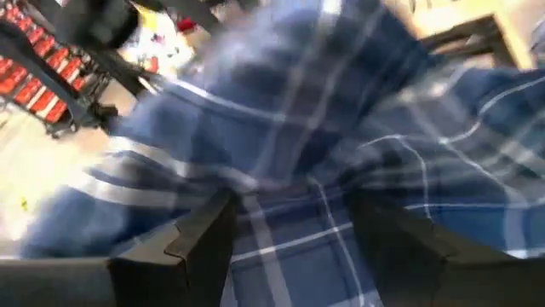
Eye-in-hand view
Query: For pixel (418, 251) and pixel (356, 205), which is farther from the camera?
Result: Pixel (356, 205).
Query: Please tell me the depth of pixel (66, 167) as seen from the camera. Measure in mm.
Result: The depth is 2665 millimetres.
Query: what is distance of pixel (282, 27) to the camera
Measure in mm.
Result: That's 89 millimetres.
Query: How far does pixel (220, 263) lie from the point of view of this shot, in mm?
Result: Around 81 millimetres.
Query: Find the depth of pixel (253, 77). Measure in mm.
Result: Roughly 91 millimetres.
